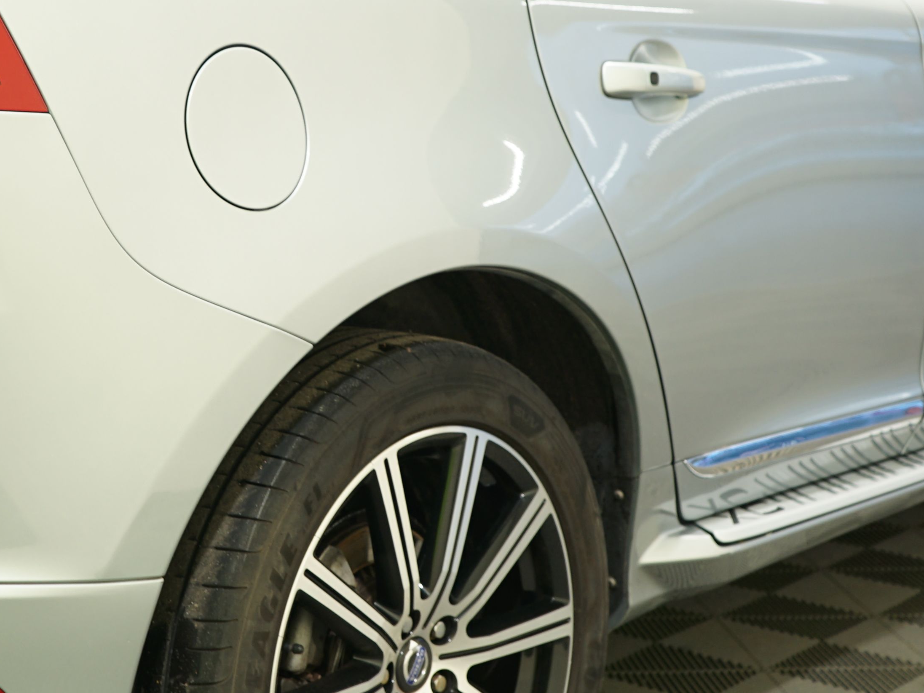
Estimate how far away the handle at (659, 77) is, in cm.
240.7
